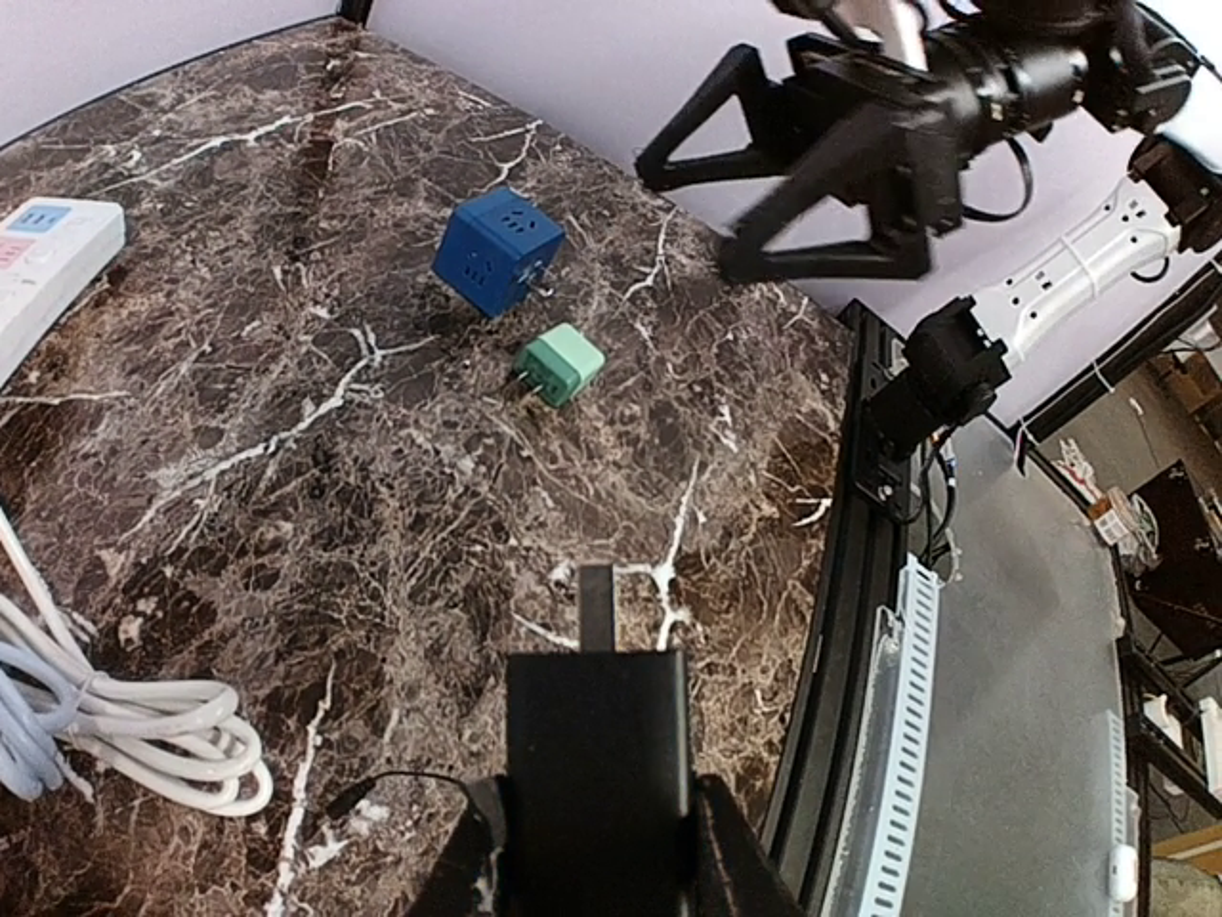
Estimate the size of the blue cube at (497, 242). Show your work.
True span ≈ 7.7 cm
Edges: (459, 292), (528, 203)
Apparent span = √((528 - 459)² + (292 - 203)²) = 113 px
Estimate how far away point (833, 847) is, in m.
0.33
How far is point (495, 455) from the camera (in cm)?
38.0
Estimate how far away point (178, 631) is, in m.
0.25
